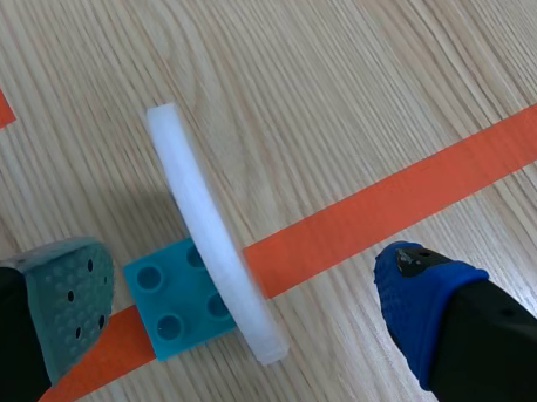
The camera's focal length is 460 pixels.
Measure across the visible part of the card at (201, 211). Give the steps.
True size ~ 5.6 cm
Edges: (152, 106), (273, 362)
Size in the image = sqrt((273 - 152)**2 + (362 - 106)**2) = 283 px
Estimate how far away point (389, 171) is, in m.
0.175
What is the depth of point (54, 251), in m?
0.107
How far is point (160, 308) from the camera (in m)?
0.141
